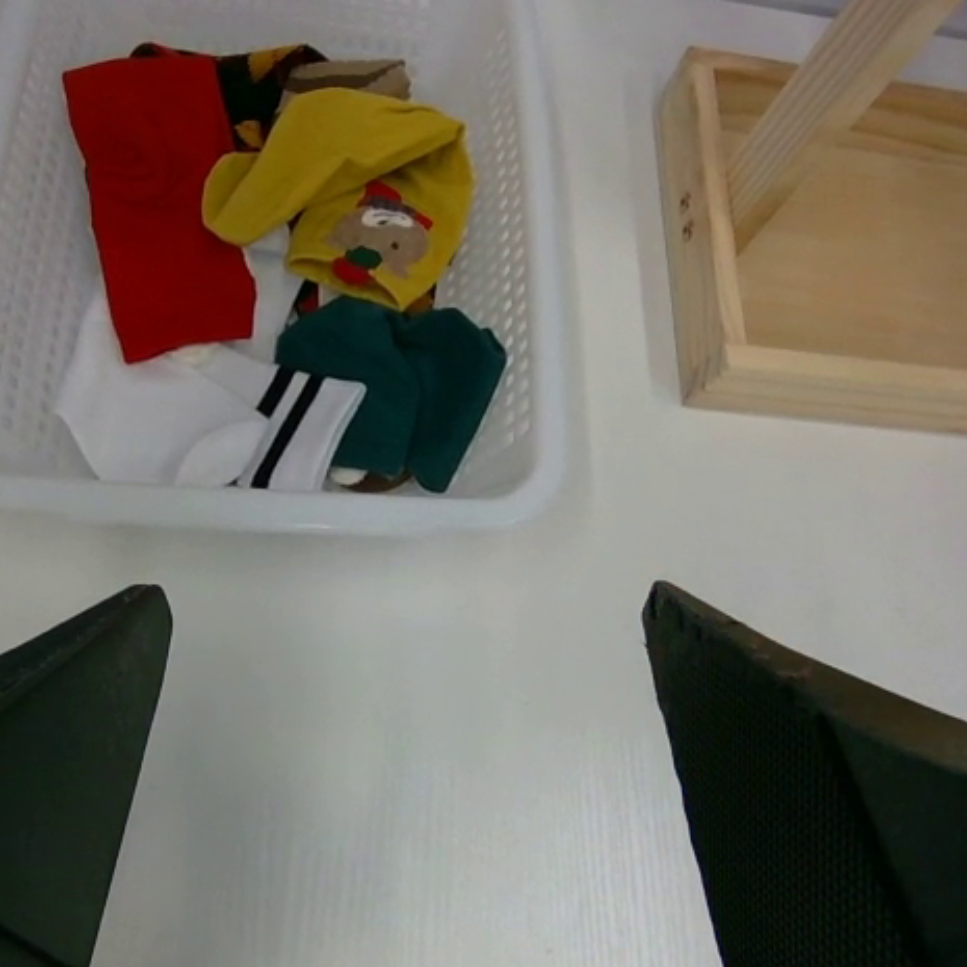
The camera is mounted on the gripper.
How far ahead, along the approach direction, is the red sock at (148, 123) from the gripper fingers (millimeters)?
The red sock at (148, 123) is 329 mm ahead.
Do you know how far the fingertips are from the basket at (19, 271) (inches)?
Around 12.2 in, I'd say.
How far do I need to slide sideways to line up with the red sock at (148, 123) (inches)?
That's 5.1 in left.
